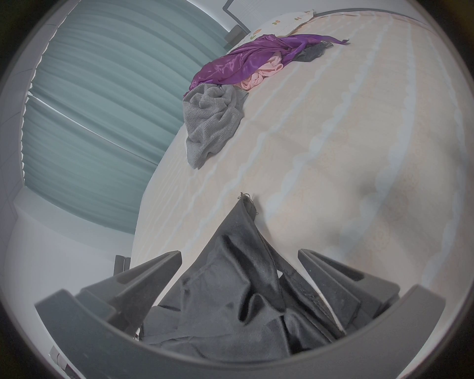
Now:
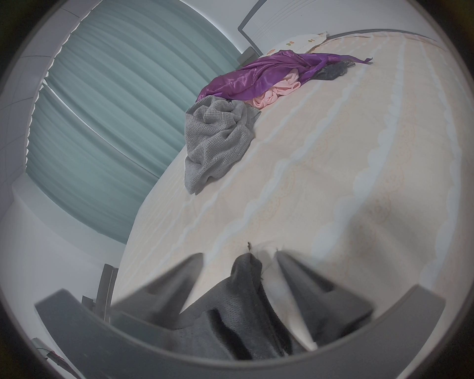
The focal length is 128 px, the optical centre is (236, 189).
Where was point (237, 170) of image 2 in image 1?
[231, 144]
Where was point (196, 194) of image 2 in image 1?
[199, 168]
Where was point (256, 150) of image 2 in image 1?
[245, 127]
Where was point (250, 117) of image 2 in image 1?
[239, 99]
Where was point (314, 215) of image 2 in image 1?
[282, 167]
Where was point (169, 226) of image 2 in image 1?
[178, 199]
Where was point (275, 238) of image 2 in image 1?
[258, 185]
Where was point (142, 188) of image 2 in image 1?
[143, 176]
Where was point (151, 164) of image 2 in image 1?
[148, 153]
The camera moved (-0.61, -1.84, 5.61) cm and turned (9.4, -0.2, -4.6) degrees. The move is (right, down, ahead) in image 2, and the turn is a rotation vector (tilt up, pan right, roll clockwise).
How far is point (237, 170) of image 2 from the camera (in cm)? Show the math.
Match in image 1: (231, 144)
Lens distortion: small
With the camera's turn undone = (231, 144) rotated by (-9.4, 0.2, 4.6) degrees = (234, 166)
Shift in y = 166 − 170 = -4 px, too small to triangulate
Depth ≈ 20.3 cm
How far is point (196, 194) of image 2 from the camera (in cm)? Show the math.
Match in image 1: (199, 168)
Lens distortion: small
With the camera's turn undone = (199, 168) rotated by (-9.4, 0.2, 4.6) degrees = (201, 186)
Shift in y = 186 − 194 = -8 px, too small to triangulate
Depth ≈ 26.1 cm
